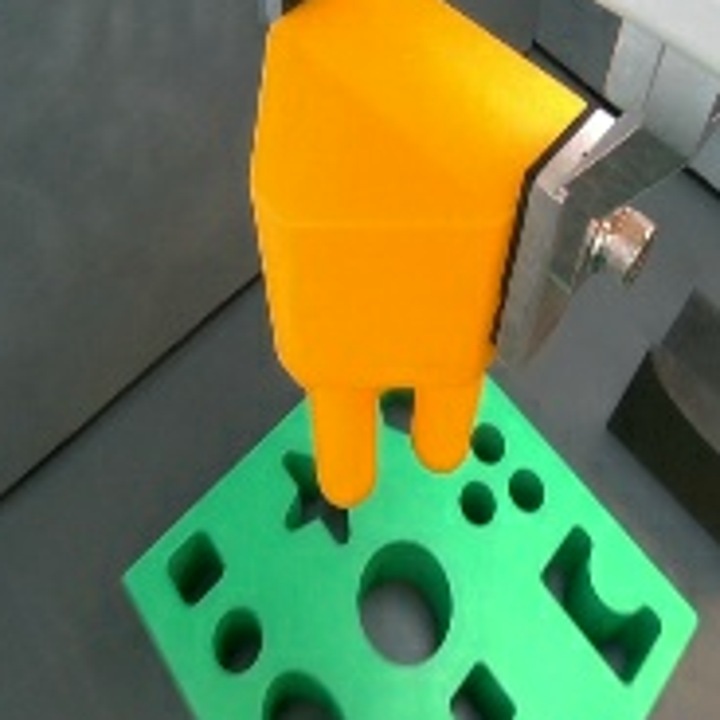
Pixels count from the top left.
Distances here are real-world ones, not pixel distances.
**Question:** need distance the spot at pixel (545, 577) to the spot at pixel (643, 459)
A rough figure will do.
**Answer:** approximately 4 in

**Question:** is the spot at pixel (643, 459) more distant from the lens than the spot at pixel (107, 107)
Yes or no?
**Answer:** yes

**Question:** What depth does the camera see the spot at pixel (385, 56) at? A rough figure will do.
**Answer:** approximately 5 in

**Question:** Say the depth of the spot at pixel (17, 483). A rough figure will do.
**Answer:** approximately 16 in

